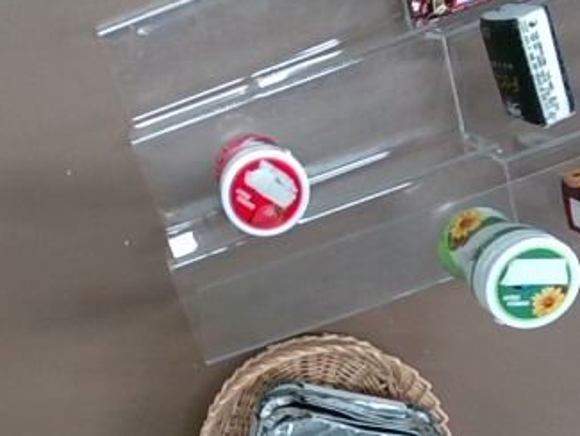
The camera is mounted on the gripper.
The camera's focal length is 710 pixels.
Query: Say the depth of point (24,188). Answer in metres.
Result: 0.566 m.
Query: What depth would a depth sensor at the camera report for point (229,402) (metres)?
Result: 0.608 m.
Query: distance from point (127,286) to point (24,188) (metres)?
Result: 0.120 m.
Query: So how far away from us is point (206,29) in this picture (metres)?
Result: 0.554 m.
Query: How far does point (382,302) lie from the point of view of this shot (metres)?
Result: 0.545 m.
Query: What is the depth value of point (493,8) (metres)?
Result: 0.500 m.
Query: Give the depth of point (149,147) relative to the camera. Answer in metres.
Result: 0.566 m.
Query: What's the camera depth reading for point (127,286) (metres)?
Result: 0.601 m.
